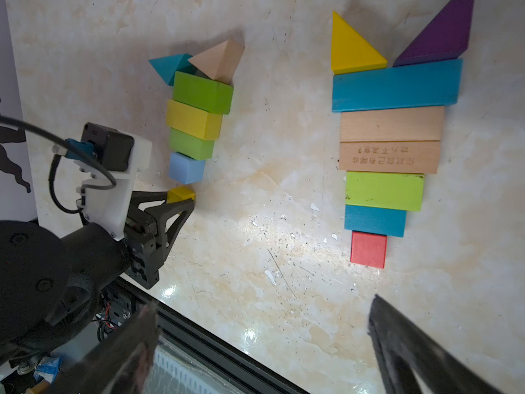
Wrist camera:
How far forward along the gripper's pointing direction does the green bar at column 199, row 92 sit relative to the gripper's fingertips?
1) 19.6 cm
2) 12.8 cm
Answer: 1
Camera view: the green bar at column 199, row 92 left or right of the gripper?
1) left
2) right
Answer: 1
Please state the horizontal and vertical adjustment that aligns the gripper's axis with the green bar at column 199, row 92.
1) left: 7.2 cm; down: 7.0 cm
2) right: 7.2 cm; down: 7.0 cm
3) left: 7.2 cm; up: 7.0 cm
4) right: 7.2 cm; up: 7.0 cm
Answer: 3
